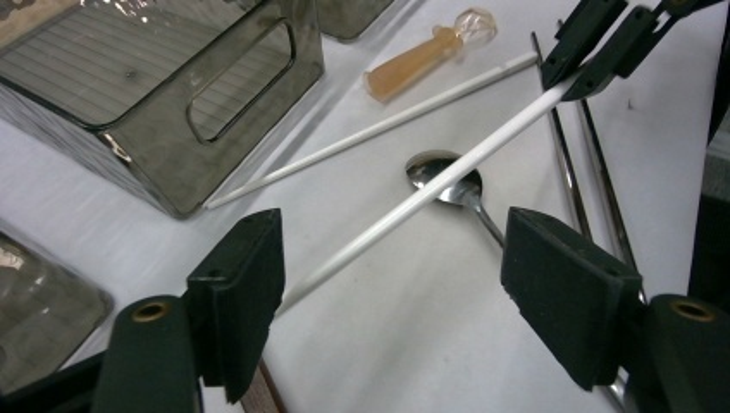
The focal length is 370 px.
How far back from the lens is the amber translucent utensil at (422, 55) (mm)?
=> Approx. 262 mm.
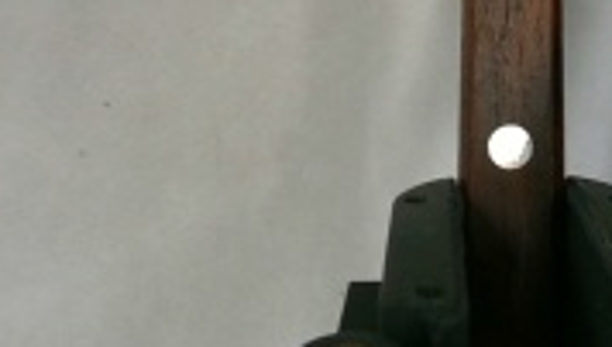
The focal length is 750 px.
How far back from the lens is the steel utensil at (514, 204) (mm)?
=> Approx. 86 mm.
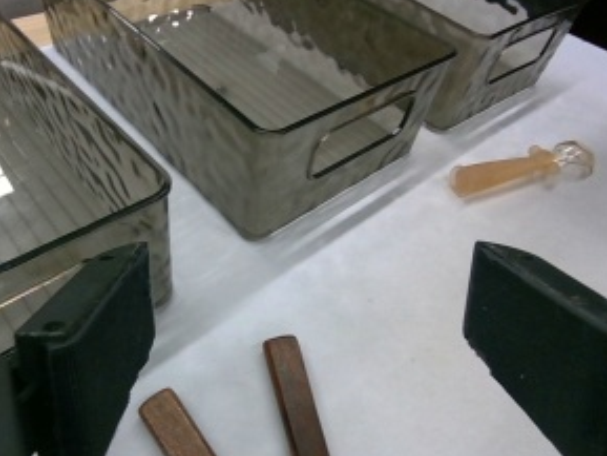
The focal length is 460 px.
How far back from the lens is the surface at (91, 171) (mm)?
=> Approx. 234 mm.
